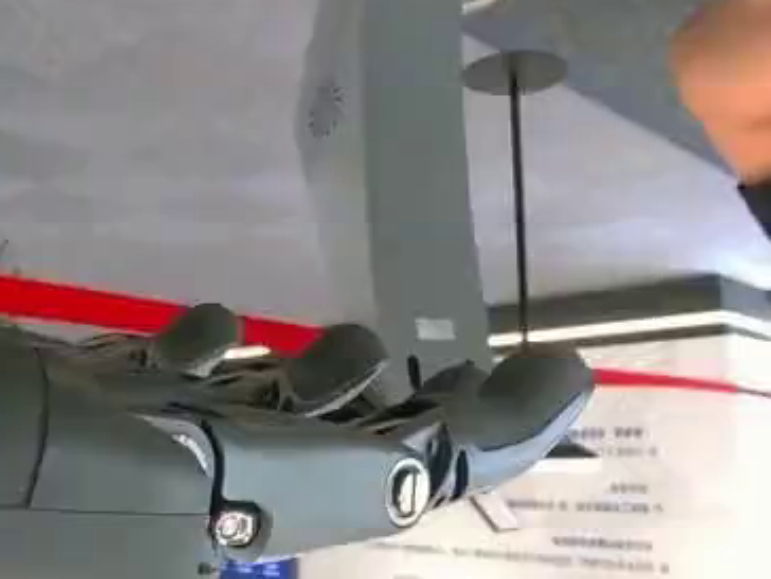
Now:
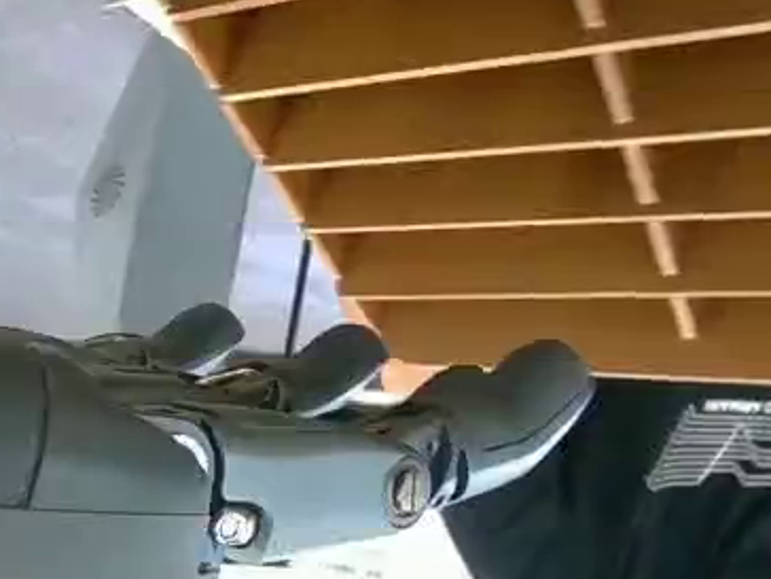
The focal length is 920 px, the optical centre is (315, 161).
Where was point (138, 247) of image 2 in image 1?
[373, 155]
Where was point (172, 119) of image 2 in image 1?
[377, 21]
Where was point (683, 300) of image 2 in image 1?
out of view
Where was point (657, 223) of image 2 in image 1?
out of view
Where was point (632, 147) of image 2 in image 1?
out of view
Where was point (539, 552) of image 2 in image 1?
out of view
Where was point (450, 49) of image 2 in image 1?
out of view
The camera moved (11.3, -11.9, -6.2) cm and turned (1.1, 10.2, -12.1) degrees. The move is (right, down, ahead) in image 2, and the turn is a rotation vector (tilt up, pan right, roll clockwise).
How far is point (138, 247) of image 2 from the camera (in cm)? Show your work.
In image 1: (373, 155)
Lens distortion: small
Without the rotation = (373, 155) rotated by (-1.1, -10.2, 12.1) degrees = (208, 168)
Parallax in y = 168 - 247 = -79 px
Pixels from centre = 168 - 161 = 7 px
Depth = (focal length × move down - pixels from centre × move ahead) / parallax = (920 × (-11.9) - 7 × (-6.2)) / (-79) = (-10948 - (-43.4)) / (-79) = -10904.6 / (-79) = 138.0 cm
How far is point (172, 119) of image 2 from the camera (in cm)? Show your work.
In image 1: (377, 21)
Lens distortion: small
Without the rotation = (377, 21) rotated by (-1.1, -10.2, 12.1) degrees = (240, 38)
Parallax in y = 38 - 119 = -81 px
Pixels from centre = 38 - 161 = -123 px
Depth = (focal length × move down - pixels from centre × move ahead) / parallax = (920 × (-11.9) - (-123) × (-6.2)) / (-81) = (-10948 - 762.6) / (-81) = -11710.6 / (-81) = 144.6 cm
